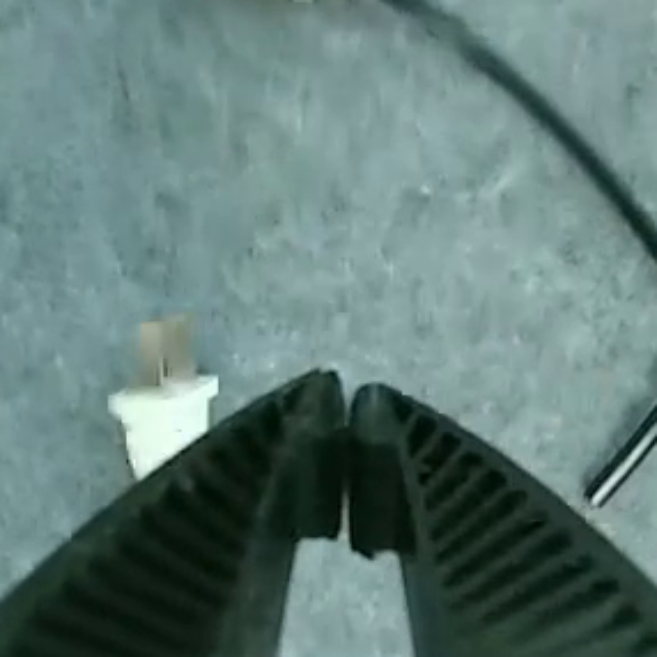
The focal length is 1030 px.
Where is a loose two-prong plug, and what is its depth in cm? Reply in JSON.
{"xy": [161, 407], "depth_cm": 21.4}
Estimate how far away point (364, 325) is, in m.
0.23
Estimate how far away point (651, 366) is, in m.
0.23
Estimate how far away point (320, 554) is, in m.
0.22
